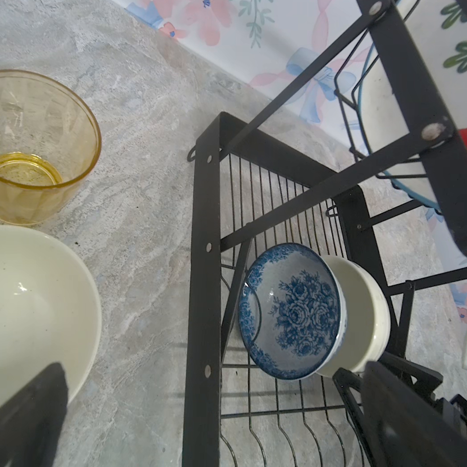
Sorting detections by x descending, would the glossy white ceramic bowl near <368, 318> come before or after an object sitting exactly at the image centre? before
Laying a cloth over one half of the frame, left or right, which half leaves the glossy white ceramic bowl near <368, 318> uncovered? left
